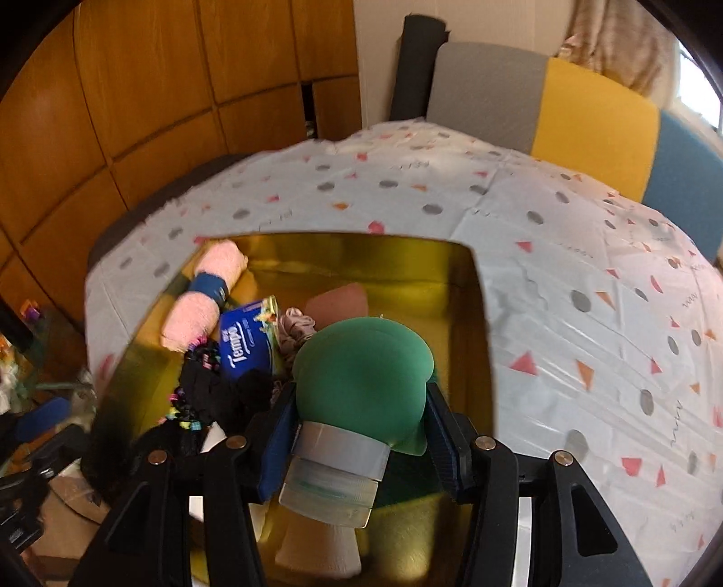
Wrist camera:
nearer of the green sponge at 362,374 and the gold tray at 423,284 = green sponge
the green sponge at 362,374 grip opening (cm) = 5.5
